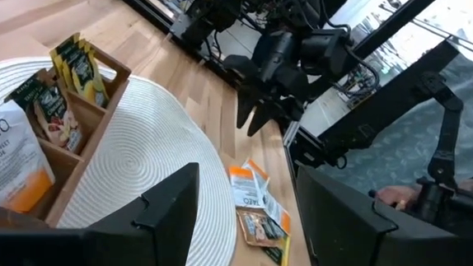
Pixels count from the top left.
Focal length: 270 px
[request] Which way is the packet at column 6, row 156, left or right of the gripper jaws?
A) left
B) right
[reply] A
[request] Along the direction of approach, how far does the packet at column 6, row 156 lie ahead of the tips?
A) 7.5 centimeters
B) 17.4 centimeters
C) 4.9 centimeters
D) 11.5 centimeters
[reply] A
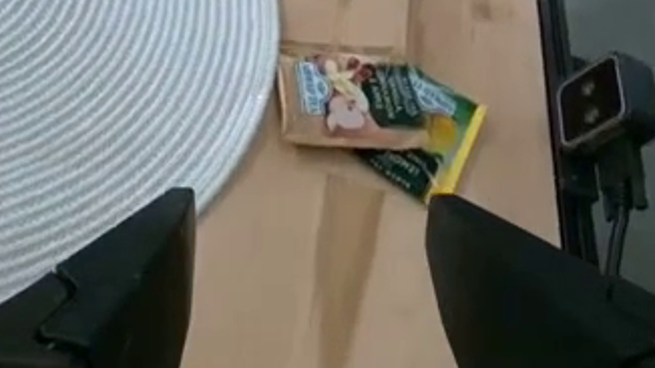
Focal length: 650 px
[request] Which way is the packet at column 348, row 97, left or right of the gripper jaws?
A) left
B) right
[reply] B
[request] Along the direction of approach, how far does the packet at column 348, row 97 lie ahead of the tips?
A) 21.7 centimeters
B) 47.1 centimeters
[reply] A
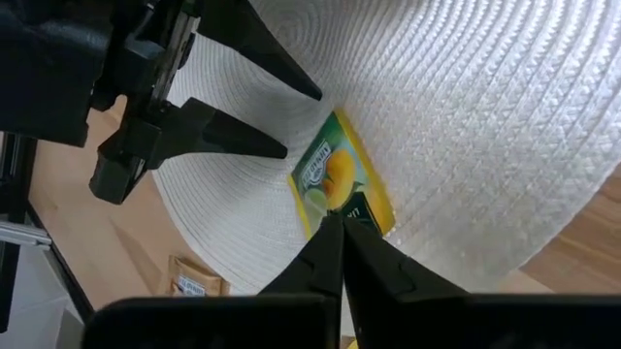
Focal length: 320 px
[request] Along the direction of approach, how far does the lemon tea packet at column 335, row 183 lie ahead of the tips?
A) 7.5 centimeters
B) 12.3 centimeters
[reply] A
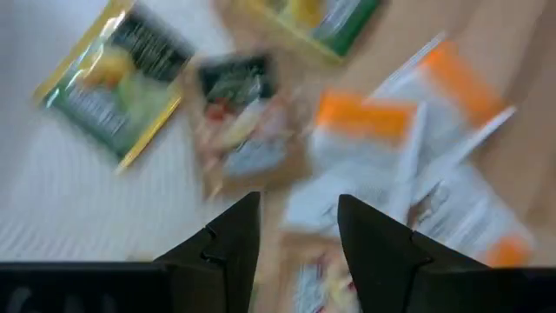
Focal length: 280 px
[request] Along the direction of approach, how far does the green lemon packet at column 110, row 88 lie ahead of the tips?
A) 7.7 centimeters
B) 1.7 centimeters
C) 3.6 centimeters
[reply] A
